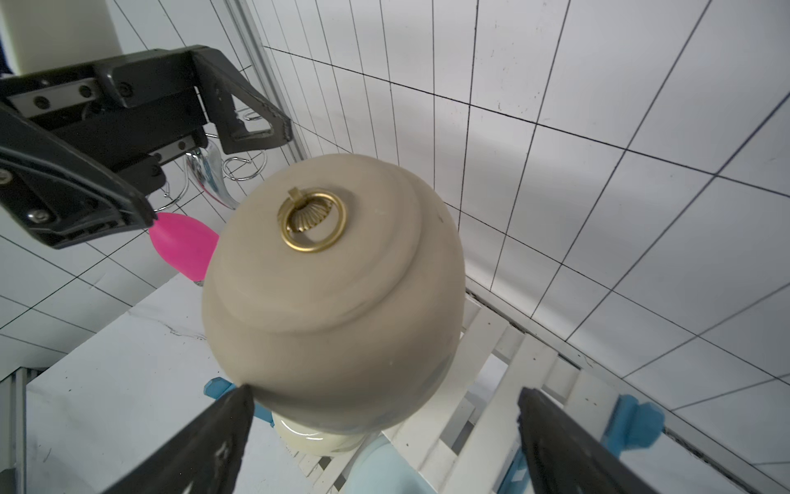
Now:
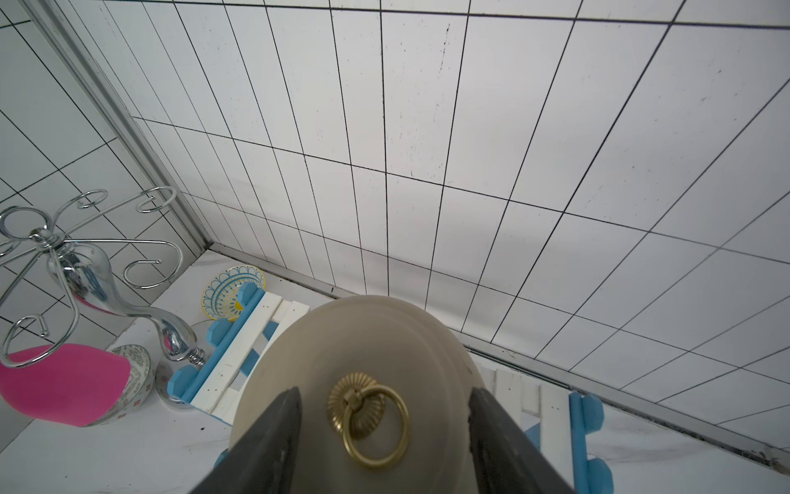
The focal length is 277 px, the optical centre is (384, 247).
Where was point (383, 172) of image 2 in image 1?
[467, 104]
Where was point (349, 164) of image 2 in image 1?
[432, 94]
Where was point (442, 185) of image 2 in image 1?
[535, 124]
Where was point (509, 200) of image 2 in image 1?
[626, 150]
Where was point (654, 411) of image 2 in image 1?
out of view
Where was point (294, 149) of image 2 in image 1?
[382, 76]
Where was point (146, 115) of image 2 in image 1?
[272, 44]
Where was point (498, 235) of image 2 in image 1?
[598, 202]
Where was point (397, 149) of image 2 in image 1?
[485, 73]
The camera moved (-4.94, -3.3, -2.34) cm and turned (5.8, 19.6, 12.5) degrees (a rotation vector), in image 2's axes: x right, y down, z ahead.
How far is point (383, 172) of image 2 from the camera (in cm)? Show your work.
In image 1: (467, 104)
Lens distortion: small, but non-square pixels can throw off triangulation
Depth by eye ≈ 36.7 cm
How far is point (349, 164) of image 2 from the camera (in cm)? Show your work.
In image 1: (432, 94)
Lens distortion: small, but non-square pixels can throw off triangulation
Depth by eye ≈ 38.0 cm
